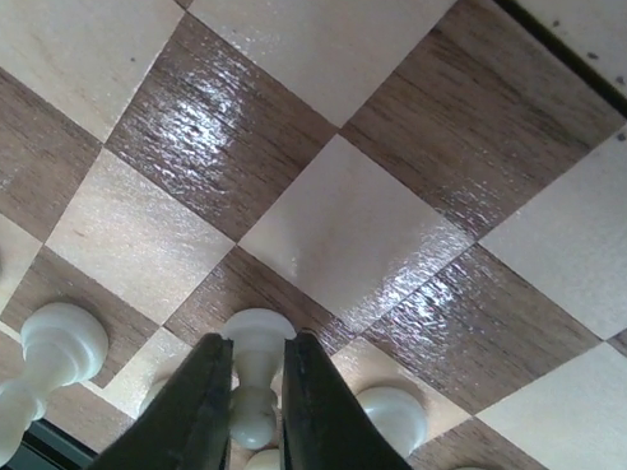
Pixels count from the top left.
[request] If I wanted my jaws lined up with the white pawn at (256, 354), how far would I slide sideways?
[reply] Left by 0.1 centimetres.
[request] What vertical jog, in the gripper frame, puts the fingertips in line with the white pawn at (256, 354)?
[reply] Up by 0.4 centimetres.
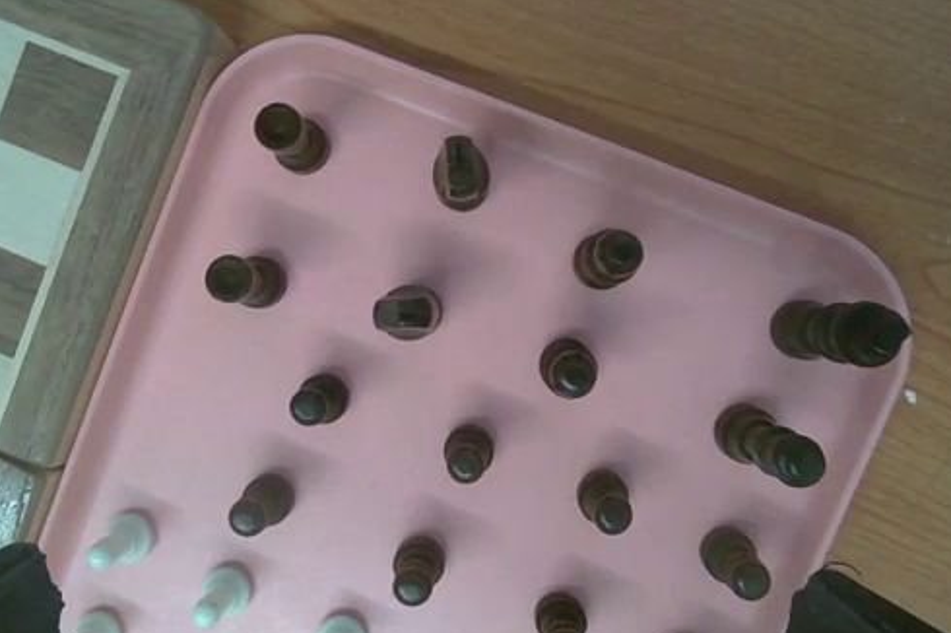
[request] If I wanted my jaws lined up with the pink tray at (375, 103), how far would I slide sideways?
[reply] Left by 1.8 centimetres.
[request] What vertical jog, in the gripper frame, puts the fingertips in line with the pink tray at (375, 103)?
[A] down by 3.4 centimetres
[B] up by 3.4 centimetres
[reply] B
